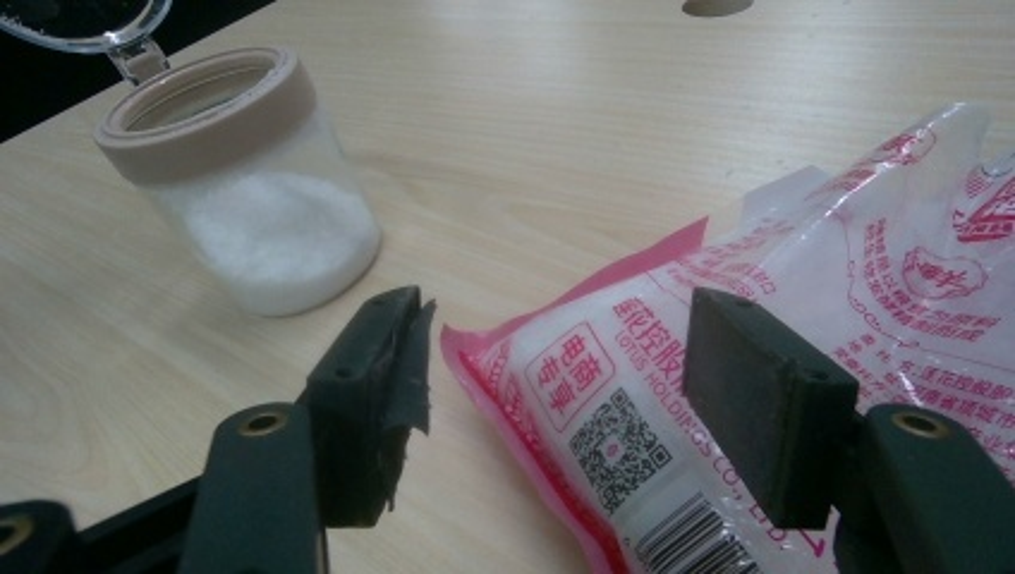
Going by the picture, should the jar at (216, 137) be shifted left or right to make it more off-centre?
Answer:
left
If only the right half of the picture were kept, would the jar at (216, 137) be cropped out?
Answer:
yes
